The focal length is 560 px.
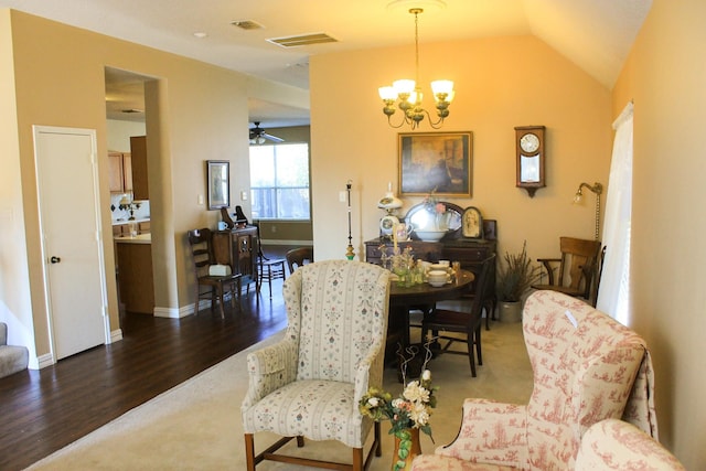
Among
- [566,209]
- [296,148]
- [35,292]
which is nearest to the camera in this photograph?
[35,292]

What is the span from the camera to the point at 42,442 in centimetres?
331

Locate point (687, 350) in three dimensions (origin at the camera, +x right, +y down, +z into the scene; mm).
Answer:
(1024, 351, 1713)

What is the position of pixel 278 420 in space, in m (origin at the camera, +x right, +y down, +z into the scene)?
(-0.35, 0.88, 2.66)

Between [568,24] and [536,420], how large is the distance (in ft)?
9.55

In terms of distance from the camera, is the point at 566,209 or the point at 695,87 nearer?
the point at 695,87

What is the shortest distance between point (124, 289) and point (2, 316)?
1.96 metres

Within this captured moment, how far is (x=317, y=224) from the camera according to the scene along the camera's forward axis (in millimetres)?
6461

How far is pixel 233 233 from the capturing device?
259 inches

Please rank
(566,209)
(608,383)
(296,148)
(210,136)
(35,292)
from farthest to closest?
1. (296,148)
2. (210,136)
3. (566,209)
4. (35,292)
5. (608,383)

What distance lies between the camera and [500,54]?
18.4ft

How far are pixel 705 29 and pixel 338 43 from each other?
4538 mm

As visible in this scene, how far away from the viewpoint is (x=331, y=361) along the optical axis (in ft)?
9.96

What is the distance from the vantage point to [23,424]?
11.7 ft

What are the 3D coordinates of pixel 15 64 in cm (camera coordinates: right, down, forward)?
(-266, -135, 442)

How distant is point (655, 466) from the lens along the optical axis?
1256 millimetres

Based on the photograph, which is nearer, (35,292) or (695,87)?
(695,87)

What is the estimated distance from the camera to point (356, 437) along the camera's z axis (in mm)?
2576

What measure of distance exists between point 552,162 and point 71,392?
4.69 meters

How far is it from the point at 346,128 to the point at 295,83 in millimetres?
2200

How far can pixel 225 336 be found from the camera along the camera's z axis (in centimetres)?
550

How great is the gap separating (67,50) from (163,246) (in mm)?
2267

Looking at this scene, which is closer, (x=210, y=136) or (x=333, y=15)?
(x=333, y=15)
